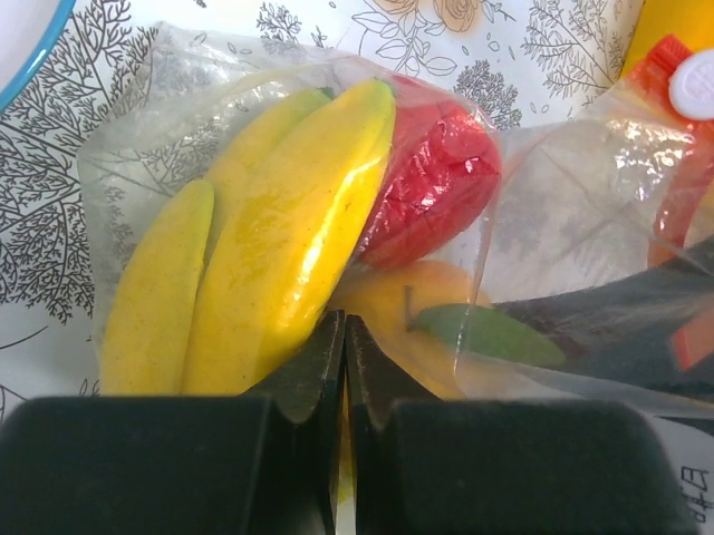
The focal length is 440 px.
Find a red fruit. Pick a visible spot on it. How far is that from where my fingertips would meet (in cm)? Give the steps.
Where the fingertips would meet: at (344, 324), depth ≈ 14.9 cm
Red fruit: at (442, 177), depth ≈ 15.5 cm
Ahead = object depth - fingertip depth = 15.5 - 14.9 = 0.6 cm
Right of the fingertips ≈ 3.5 cm
Down from the fingertips ≈ -5.1 cm
Straight-line distance = √(ahead² + right² + down²) = √(0.6² + 3.5² + (-5.1)²) = 6.2 cm
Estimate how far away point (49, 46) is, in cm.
10.7
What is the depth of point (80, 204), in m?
0.14
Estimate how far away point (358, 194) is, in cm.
12.0
